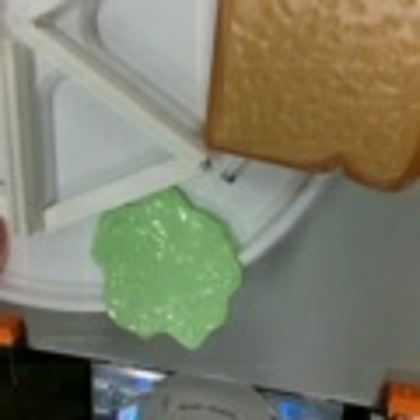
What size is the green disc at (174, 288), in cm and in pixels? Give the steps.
Actual size ≈ 7.4 cm
Edges: (144, 196), (195, 349)
Apparent size = √((195 - 144)² + (349 - 196)²) = 161 px
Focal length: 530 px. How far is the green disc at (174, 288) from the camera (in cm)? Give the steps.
Distance = focal length × actual size / apparent size = 530 × 7.4 / 161 = 24.4 cm
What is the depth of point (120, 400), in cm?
54.4
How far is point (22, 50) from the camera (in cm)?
20.5
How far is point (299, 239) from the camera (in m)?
0.33
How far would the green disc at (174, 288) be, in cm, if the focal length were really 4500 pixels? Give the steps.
Distance = focal length × actual size / apparent size = 4500 × 7.4 / 161 = 206.8 cm
